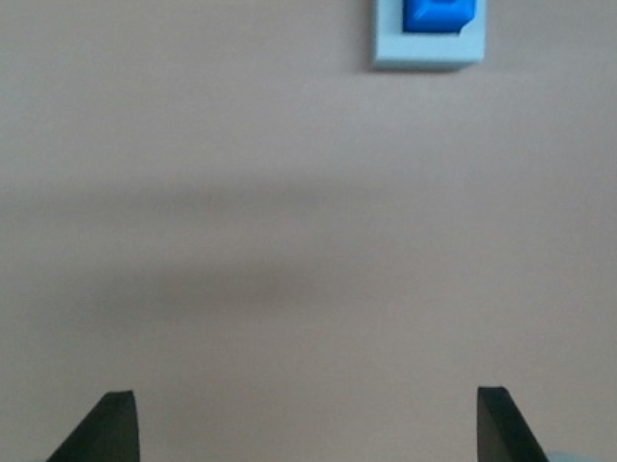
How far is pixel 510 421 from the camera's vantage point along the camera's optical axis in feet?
0.384

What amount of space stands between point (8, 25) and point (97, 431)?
0.538 meters

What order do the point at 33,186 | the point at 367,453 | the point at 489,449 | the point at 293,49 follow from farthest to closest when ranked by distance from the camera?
the point at 367,453 > the point at 33,186 > the point at 293,49 > the point at 489,449

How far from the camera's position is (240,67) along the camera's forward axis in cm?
54.6

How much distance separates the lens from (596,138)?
1.781 ft

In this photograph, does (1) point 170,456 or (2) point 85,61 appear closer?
(2) point 85,61

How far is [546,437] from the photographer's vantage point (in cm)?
60.1

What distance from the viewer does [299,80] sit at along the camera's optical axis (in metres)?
0.546

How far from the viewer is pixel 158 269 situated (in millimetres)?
585

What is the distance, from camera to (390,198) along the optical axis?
56.3 cm

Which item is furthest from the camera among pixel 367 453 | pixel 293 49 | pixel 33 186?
pixel 367 453

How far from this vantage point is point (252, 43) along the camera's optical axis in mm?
541

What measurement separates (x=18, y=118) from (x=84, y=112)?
6.4cm

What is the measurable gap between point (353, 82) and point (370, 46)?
0.038m

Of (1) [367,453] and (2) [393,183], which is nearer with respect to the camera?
(2) [393,183]

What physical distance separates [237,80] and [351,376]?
1.045 ft

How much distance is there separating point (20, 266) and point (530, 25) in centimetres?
55.5

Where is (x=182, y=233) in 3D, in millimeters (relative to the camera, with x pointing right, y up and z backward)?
(-124, -2, -578)

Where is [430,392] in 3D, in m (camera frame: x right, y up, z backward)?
(0.127, -0.167, -0.598)

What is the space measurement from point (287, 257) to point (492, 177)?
0.219 metres

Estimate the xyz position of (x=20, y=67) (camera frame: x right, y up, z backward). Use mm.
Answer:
(-275, 157, -555)

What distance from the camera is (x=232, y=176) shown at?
0.565 meters
